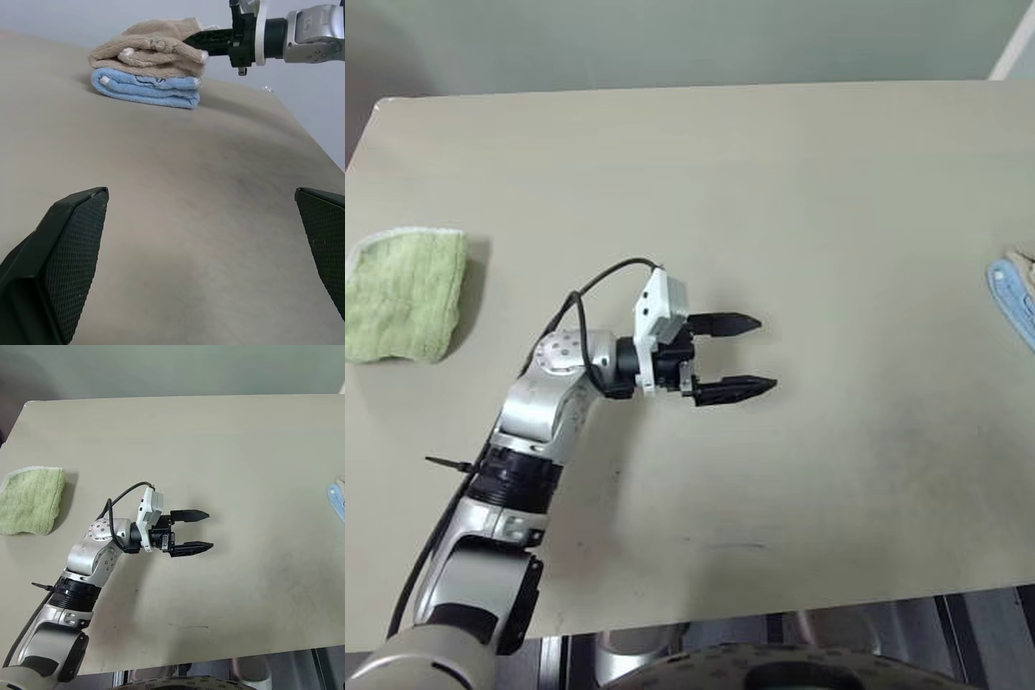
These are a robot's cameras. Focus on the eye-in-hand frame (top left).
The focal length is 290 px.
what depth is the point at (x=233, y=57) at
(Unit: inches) 14.7 inches
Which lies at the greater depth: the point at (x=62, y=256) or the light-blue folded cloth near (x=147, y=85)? the light-blue folded cloth near (x=147, y=85)
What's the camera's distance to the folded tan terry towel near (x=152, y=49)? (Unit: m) 0.365 meters
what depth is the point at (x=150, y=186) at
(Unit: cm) 21.8 centimeters
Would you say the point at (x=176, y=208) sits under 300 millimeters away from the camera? yep
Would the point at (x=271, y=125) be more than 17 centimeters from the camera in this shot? yep
